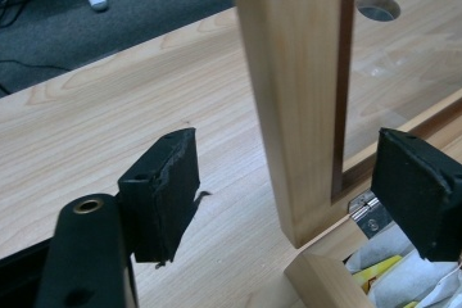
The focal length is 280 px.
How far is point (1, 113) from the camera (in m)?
0.226
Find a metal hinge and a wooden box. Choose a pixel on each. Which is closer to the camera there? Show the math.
Metal hinge: pixel (370, 214), depth ≈ 12.3 cm
Wooden box: pixel (456, 50), depth ≈ 28.5 cm
Comparison: 12.3 < 28.5
Closer to the camera: metal hinge
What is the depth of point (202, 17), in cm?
131.0
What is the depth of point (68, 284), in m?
0.051
